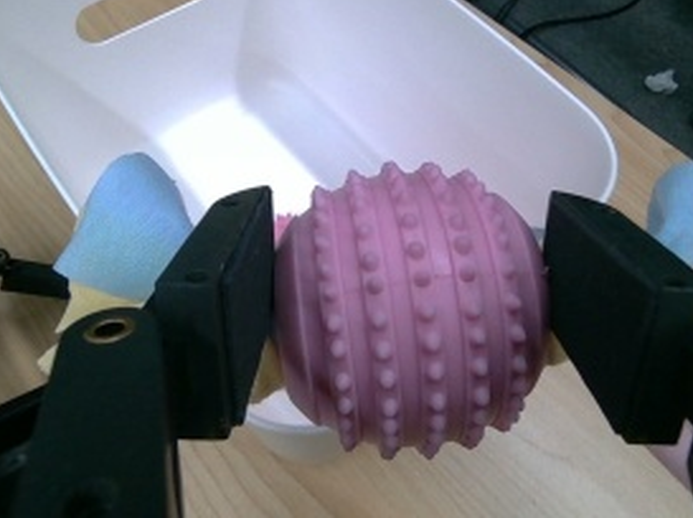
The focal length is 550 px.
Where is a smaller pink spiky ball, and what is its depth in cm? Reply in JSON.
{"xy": [412, 311], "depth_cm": 8.7}
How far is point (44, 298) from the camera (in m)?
0.324
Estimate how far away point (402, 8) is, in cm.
27.7
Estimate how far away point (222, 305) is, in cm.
7.0
